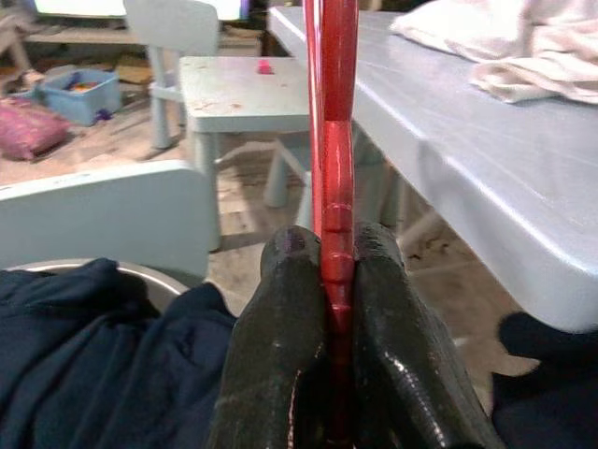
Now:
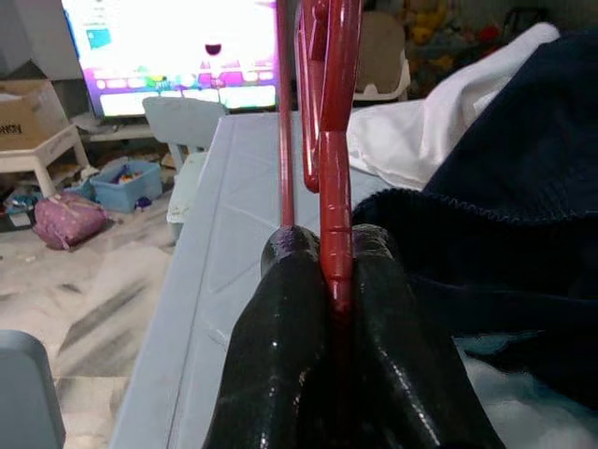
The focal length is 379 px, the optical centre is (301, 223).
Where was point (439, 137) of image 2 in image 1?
[516, 17]
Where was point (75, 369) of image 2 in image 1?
hidden
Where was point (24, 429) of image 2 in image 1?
[195, 242]
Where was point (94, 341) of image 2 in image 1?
hidden
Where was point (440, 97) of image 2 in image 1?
out of view
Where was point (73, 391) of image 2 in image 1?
hidden
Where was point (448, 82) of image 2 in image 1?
out of view
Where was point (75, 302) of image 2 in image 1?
hidden
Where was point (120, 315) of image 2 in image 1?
hidden
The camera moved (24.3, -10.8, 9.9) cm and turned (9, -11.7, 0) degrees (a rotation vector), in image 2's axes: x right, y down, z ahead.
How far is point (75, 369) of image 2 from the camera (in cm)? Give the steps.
Same point in image 1: hidden, so can't triangulate
Estimated depth ≈ 107.9 cm
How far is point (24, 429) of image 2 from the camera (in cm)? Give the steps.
Same point in image 1: (195, 242)
Lens distortion: small
Corrected for the turn = (195, 242) rotated by (-9, 11.7, 0) degrees = (274, 301)
Parallax in x = 274 − 24 = 250 px
Pixels from centre = 274 − 301 = -27 px
Depth = (focal length × move right − pixels from centre × move ahead) ÷ parallax = (379 × 24.3 − (-27) × 9.9) ÷ 250 = (9209.7 − (-267.3)) ÷ 250 = 9477 ÷ 250 = 37.9 cm
